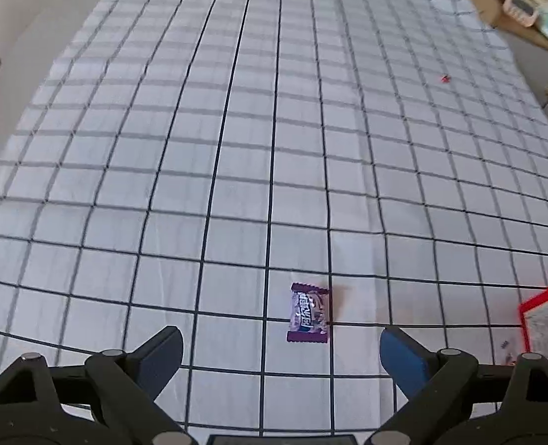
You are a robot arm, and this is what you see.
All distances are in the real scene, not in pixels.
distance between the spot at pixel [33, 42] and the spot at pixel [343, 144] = 43 centimeters
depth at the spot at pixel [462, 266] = 30 centimeters
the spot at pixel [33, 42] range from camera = 38 centimeters
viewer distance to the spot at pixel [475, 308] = 28 centimeters
